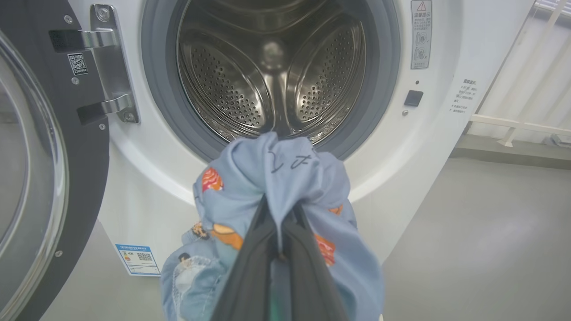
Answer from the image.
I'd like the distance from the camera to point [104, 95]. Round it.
About 10 inches.

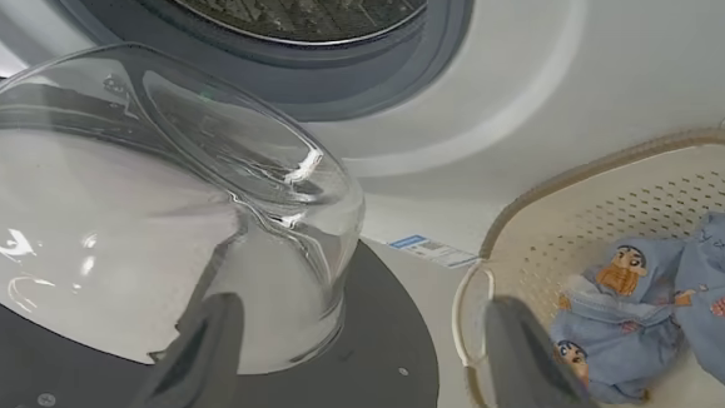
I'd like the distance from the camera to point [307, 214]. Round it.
About 14 inches.

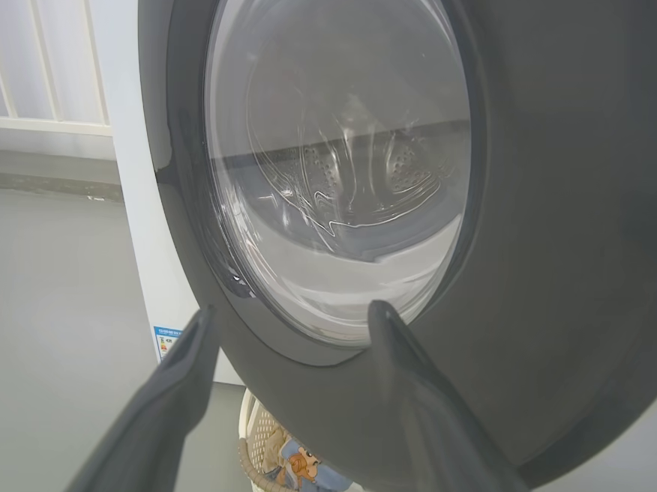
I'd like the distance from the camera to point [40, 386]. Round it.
About 24 inches.

